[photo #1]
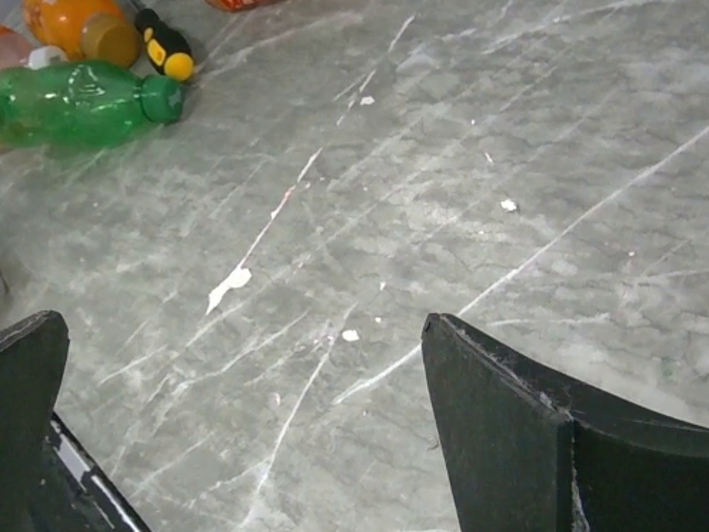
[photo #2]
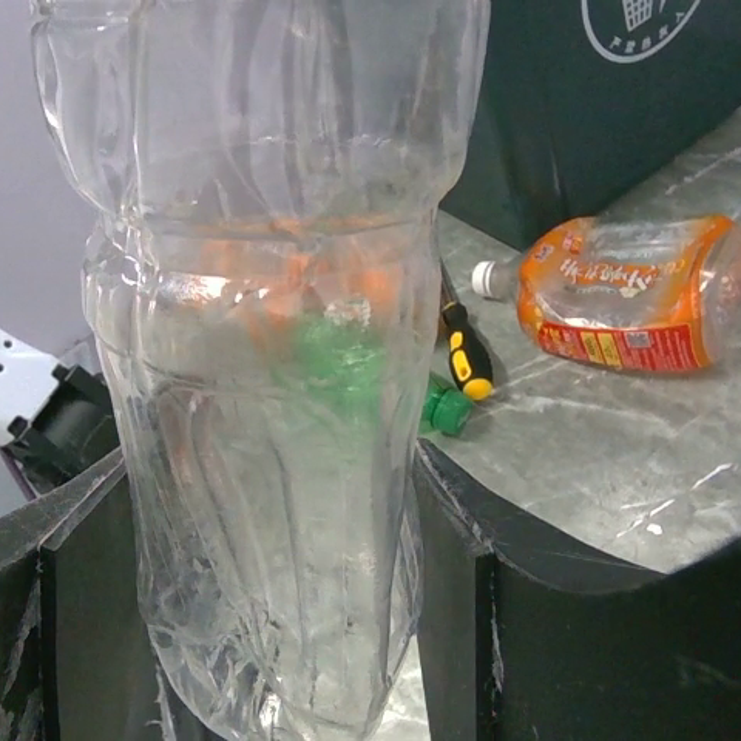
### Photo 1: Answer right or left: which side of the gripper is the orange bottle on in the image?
Left

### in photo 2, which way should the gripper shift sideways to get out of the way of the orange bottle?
Left

